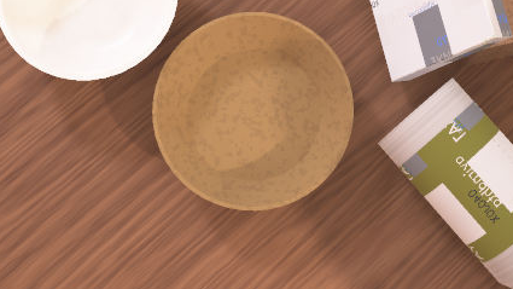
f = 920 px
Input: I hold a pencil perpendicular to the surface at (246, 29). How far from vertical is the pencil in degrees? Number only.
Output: 51
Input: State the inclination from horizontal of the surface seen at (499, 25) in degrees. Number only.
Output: 35
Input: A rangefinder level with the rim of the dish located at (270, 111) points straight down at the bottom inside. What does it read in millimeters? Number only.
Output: 17
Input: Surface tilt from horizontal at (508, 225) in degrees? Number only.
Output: 19
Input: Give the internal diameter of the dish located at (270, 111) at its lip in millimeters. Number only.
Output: 94
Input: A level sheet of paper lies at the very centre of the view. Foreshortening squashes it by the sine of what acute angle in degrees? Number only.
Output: 83
